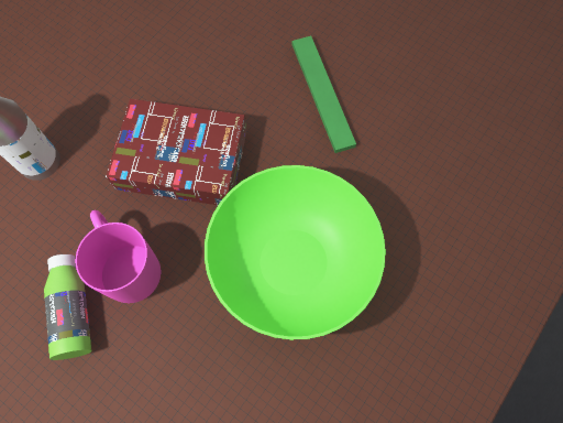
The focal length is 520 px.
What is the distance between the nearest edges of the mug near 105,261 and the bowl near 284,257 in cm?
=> 5.9 centimeters
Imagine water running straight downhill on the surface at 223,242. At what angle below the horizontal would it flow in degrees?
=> 56°
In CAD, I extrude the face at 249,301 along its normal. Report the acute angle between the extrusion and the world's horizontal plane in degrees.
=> 44°
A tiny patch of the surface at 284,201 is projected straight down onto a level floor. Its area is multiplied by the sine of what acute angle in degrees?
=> 45°
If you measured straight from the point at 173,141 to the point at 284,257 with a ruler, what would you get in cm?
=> 19.7 centimeters
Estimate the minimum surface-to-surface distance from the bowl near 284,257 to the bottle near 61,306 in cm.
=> 15.0 centimeters
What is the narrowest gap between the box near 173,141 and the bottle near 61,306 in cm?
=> 9.8 centimeters
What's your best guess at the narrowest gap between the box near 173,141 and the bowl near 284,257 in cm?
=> 1.5 centimeters
